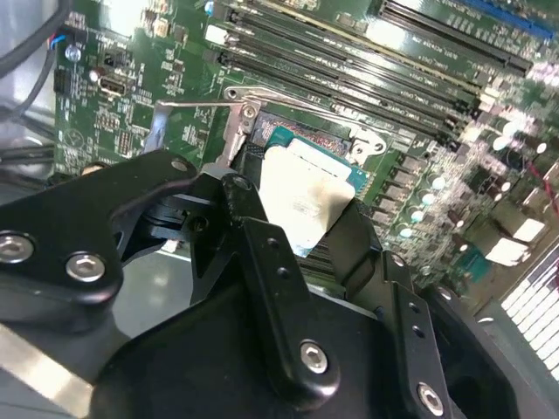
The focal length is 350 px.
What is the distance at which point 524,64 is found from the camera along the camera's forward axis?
0.18 metres

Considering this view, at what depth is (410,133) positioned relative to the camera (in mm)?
211

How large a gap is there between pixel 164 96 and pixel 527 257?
9.82 inches

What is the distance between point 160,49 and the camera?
0.19 meters

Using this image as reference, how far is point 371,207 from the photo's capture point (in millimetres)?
238

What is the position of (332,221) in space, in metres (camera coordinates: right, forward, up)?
(0.025, 0.158, -0.007)

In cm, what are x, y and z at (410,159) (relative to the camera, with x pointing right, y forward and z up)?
(8.2, 21.4, 3.0)

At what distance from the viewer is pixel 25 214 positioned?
0.219 feet

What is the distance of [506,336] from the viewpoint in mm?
222

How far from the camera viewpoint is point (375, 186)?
0.23 metres

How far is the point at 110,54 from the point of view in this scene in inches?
7.33

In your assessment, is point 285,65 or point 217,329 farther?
point 285,65

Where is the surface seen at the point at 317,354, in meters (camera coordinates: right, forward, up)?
(0.007, 0.066, -0.028)

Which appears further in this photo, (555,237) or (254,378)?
(555,237)

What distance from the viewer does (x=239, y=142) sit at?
0.678 feet

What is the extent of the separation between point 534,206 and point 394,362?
20.1cm

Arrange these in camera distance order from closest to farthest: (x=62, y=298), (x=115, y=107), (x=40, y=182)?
(x=62, y=298) < (x=115, y=107) < (x=40, y=182)

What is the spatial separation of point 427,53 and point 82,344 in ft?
0.67

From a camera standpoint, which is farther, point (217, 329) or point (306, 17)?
point (306, 17)

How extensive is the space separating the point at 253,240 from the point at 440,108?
6.57 inches

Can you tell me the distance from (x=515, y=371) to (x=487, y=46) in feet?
0.52

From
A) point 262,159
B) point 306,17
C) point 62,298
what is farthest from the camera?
point 306,17
